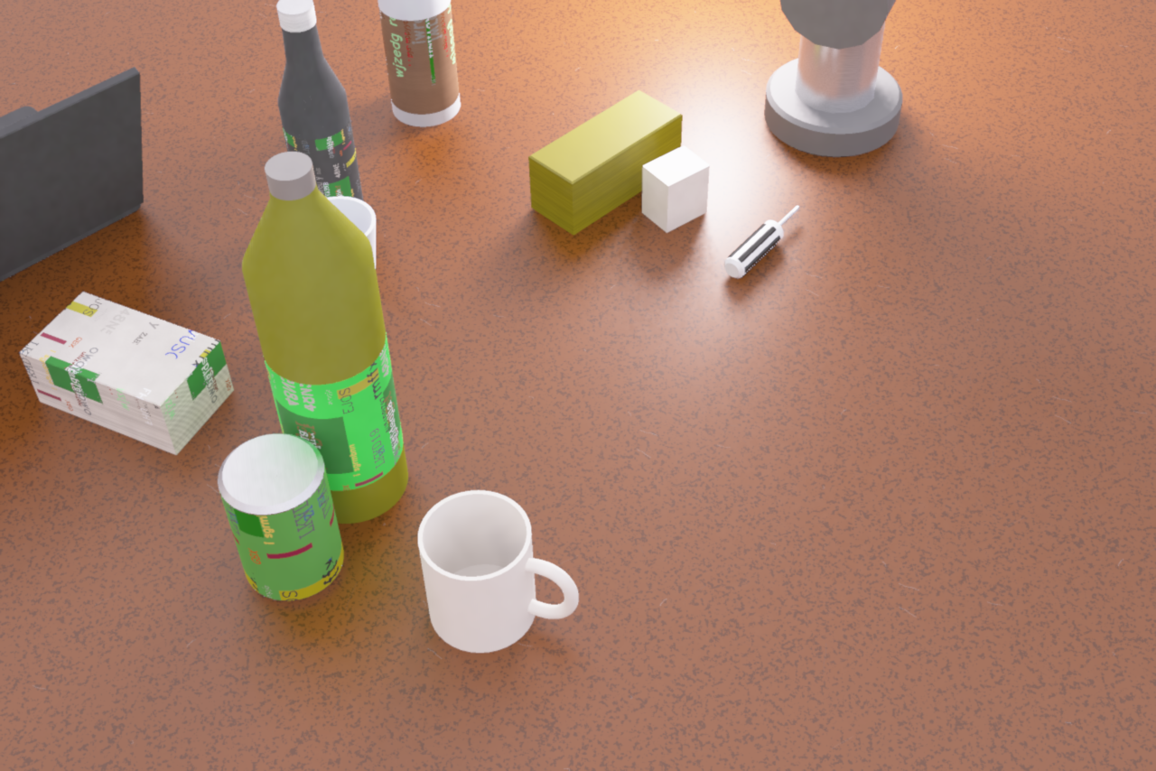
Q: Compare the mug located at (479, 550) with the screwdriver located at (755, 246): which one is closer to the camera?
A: the mug
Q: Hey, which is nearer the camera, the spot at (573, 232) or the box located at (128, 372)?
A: the box located at (128, 372)
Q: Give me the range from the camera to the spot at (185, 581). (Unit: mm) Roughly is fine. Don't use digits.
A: one thousand eighty millimetres
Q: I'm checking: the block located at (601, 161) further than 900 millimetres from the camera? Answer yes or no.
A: yes
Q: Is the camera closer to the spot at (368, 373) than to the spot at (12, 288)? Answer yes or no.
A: yes
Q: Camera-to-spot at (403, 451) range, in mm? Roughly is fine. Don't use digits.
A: one thousand one hundred nineteen millimetres
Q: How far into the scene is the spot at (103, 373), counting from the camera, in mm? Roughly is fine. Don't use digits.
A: one thousand one hundred forty-nine millimetres
